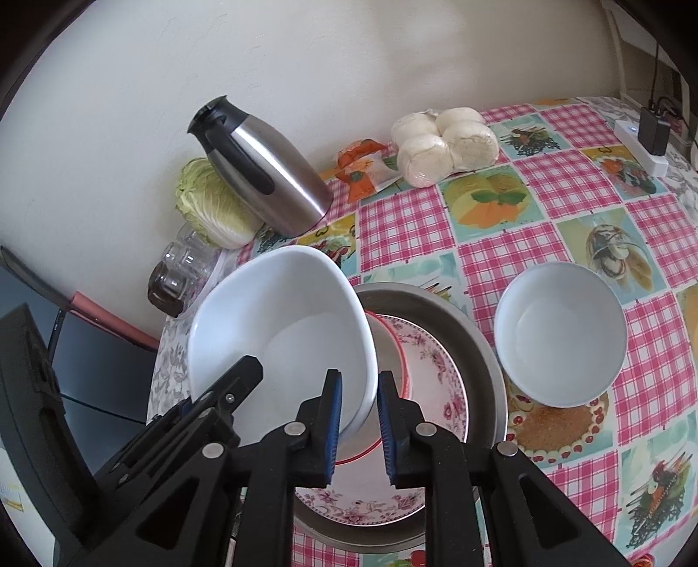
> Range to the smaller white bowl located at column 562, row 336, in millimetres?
It's 171 mm away.
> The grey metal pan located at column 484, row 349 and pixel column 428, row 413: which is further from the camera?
It's pixel column 428, row 413.
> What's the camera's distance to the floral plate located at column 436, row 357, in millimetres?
Somewhere near 197 mm.
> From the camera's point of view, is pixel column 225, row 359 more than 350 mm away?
no
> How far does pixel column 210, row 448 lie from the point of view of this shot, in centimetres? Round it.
Somewhere near 6 cm.
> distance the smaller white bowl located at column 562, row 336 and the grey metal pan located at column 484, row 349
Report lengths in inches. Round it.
Best guess: 3 in.
